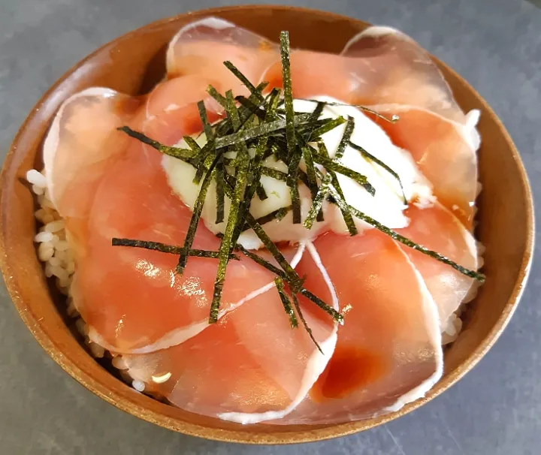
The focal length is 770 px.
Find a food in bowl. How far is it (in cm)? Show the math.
Location: (267, 224)
Edges: (38, 216), (470, 231)
Span in pixels = √((470 − 38)² + (231 − 216)²) = 432 px
Actual span ≈ 12.6 cm
Depth = focal length × actual span / span in pixels = 770 × 12.6 / 432 = 22.5 cm
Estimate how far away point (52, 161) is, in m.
0.23
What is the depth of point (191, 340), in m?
0.21
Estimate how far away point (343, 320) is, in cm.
21.7
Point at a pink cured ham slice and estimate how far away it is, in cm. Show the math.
Location: (135, 212)
Edges: (99, 92), (164, 347)
Span in pixels = √((164 − 99)² + (347 − 92)²) = 263 px
Actual span ≈ 7.6 cm
Depth = focal length × actual span / span in pixels = 770 × 7.6 / 263 = 22.3 cm
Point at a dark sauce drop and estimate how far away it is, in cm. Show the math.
Location: (349, 372)
Edges: (310, 393), (382, 355)
Span in pixels = √((382 − 310)² + (393 − 355)²) = 81 px
Actual span ≈ 2.3 cm
Depth = focal length × actual span / span in pixels = 770 × 2.3 / 81 = 21.9 cm
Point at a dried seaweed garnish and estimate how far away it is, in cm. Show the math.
Location: (231, 214)
Edges: (213, 322), (231, 92)
Span in pixels = √((231 − 213)² + (322 − 92)²) = 231 px
Actual span ≈ 6.5 cm
Depth = focal length × actual span / span in pixels = 770 × 6.5 / 231 = 21.7 cm
